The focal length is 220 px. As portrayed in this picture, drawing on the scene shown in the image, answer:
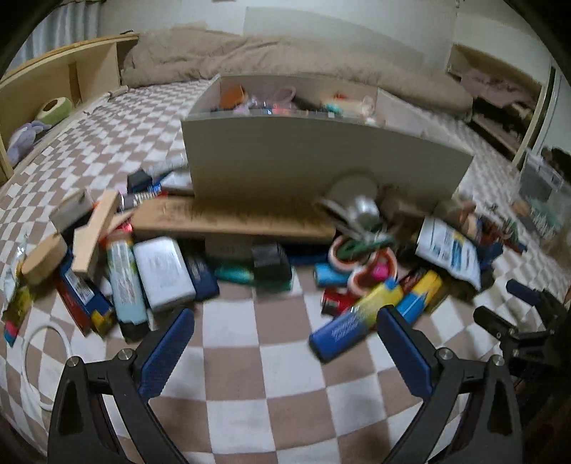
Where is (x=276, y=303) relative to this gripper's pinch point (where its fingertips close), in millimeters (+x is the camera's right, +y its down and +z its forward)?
(-5, 11, 35)

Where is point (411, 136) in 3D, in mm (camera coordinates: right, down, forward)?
(112, -94, 151)

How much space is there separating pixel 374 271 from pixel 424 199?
0.395 ft

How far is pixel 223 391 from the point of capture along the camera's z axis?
114mm

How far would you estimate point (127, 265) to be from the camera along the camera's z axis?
0.432ft

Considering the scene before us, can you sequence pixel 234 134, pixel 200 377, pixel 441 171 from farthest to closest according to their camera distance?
pixel 441 171 → pixel 234 134 → pixel 200 377

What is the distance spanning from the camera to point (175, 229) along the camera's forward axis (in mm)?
147

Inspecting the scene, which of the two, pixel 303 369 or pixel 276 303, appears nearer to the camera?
pixel 303 369

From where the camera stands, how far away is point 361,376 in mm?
128

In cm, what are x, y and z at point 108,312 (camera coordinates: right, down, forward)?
(-12.6, 4.9, 11.5)

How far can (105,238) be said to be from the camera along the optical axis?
0.134 metres

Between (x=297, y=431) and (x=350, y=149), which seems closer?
(x=297, y=431)

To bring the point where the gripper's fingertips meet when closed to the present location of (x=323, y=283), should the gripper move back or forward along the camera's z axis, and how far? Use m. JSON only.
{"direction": "forward", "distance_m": 0.045}

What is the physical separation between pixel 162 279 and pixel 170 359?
6.8 cm

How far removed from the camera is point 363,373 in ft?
0.424

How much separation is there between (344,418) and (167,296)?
144 millimetres

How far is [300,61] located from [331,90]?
644 millimetres

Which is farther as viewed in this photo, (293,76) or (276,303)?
(293,76)

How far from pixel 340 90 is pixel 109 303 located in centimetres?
45.9

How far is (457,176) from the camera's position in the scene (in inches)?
7.59

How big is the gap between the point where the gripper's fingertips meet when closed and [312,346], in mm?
45

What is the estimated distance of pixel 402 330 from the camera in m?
0.081

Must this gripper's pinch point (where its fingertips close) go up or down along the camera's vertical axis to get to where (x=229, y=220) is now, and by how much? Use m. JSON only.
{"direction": "up", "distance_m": 0.053}

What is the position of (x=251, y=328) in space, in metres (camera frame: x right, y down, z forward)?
(-0.023, 0.060, 0.149)

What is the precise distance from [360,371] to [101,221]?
0.241m

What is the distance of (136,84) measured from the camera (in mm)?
587

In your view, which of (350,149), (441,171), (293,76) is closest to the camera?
(350,149)
